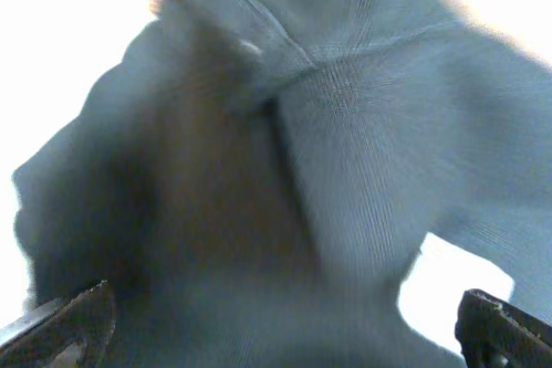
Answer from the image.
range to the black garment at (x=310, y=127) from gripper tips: 15cm
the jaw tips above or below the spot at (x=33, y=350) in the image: above
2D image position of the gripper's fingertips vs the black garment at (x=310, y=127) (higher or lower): lower
